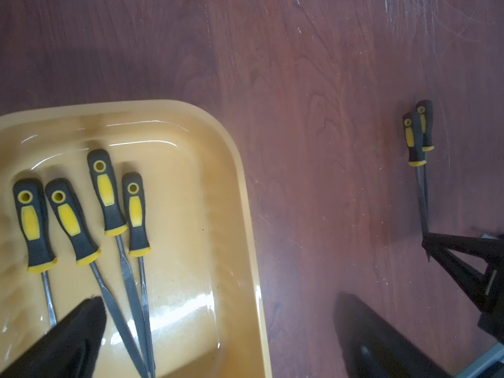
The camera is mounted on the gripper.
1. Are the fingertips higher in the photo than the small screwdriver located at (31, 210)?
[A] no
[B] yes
A
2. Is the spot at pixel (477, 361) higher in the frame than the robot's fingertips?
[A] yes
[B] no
B
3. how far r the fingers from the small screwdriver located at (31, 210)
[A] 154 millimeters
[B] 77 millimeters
A
